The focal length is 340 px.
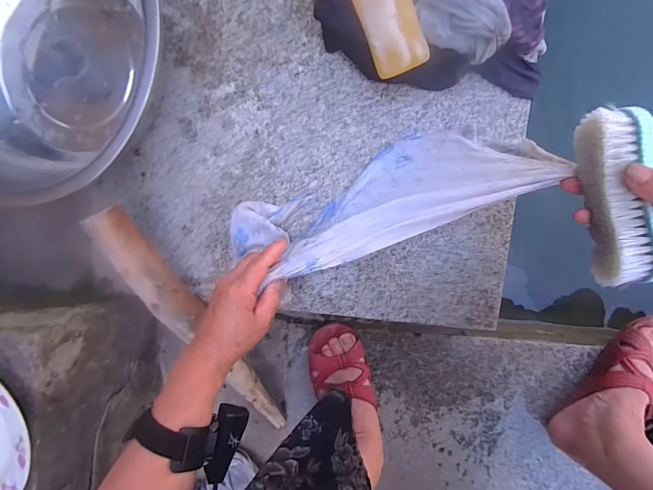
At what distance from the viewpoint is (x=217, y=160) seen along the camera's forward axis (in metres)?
0.474

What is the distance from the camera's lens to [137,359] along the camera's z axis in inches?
20.70

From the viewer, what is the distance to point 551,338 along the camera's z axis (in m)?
0.569

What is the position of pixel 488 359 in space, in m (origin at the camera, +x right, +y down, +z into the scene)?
(0.267, 0.189, 0.554)

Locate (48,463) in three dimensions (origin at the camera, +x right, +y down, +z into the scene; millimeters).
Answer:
(-315, 247, 381)

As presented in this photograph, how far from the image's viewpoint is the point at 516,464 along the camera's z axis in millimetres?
580

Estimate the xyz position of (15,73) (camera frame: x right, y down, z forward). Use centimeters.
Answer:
(-45.1, -24.9, 48.8)

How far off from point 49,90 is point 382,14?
47.4 cm

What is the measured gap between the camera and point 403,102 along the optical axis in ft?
1.447

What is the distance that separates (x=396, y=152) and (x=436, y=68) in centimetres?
10.6

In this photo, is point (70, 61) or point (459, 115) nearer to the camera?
point (459, 115)

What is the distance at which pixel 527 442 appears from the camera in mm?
575

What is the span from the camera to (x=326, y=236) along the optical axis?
1.352 ft

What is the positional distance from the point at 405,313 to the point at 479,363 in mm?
189

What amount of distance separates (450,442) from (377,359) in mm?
197

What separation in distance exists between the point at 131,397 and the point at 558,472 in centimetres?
72.1

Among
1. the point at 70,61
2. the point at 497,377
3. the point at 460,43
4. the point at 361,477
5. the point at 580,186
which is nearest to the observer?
the point at 580,186

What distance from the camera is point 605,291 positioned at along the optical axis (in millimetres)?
667

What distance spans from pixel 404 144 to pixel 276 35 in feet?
0.728

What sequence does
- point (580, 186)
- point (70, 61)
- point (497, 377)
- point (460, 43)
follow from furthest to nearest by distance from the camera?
point (497, 377) → point (70, 61) → point (460, 43) → point (580, 186)

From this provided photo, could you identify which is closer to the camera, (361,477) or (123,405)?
(361,477)

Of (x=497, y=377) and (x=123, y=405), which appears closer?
(x=123, y=405)

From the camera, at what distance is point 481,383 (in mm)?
562
